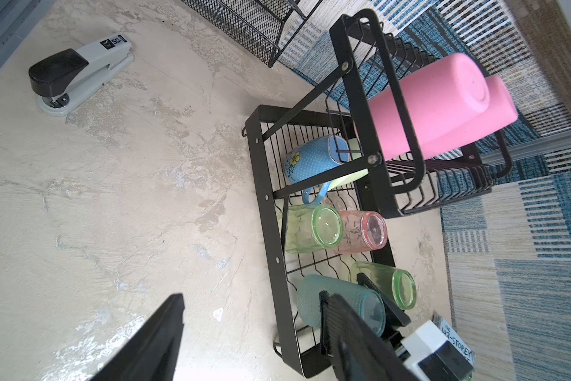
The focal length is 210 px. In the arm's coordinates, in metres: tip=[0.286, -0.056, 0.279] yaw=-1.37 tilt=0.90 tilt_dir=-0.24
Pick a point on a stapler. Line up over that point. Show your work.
Stapler: pixel (78, 78)
Where the gripper would land: (172, 275)
Error right in the picture: about -0.153 m
Error up in the picture: about 0.236 m
Picture right, in the arm's axes = (cos(yaw), sin(yaw)) = (cos(-1.37), sin(-1.37)) = (0.199, -0.980)
Picture up, in the arm's axes = (-sin(yaw), cos(yaw)) = (0.980, 0.199)
Move = error right * picture right + error up * picture up = -0.153 * (0.199, -0.980) + 0.236 * (0.980, 0.199) = (0.201, 0.197) m
Target = tip + move = (0.286, -0.056) + (0.201, 0.197) = (0.487, 0.141) m
Distance to move = sqrt(0.201^2 + 0.197^2) = 0.281 m
Lined up before moving (within 0.02 m)? 0.281 >= 0.02, so no
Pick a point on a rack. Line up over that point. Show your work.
Rack: pixel (268, 210)
Where the gripper would land: (172, 275)
Error right in the picture: about 0.137 m
Error up in the picture: about 0.095 m
Picture right, in the arm's axes = (cos(yaw), sin(yaw)) = (cos(-1.37), sin(-1.37)) = (0.199, -0.980)
Picture up, in the arm's axes = (-sin(yaw), cos(yaw)) = (0.980, 0.199)
Move = error right * picture right + error up * picture up = 0.137 * (0.199, -0.980) + 0.095 * (0.980, 0.199) = (0.120, -0.115) m
Target = tip + move = (0.286, -0.056) + (0.120, -0.115) = (0.406, -0.171) m
Distance to move = sqrt(0.120^2 + (-0.115)^2) = 0.166 m
Lined up before moving (within 0.02 m)? 0.166 >= 0.02, so no
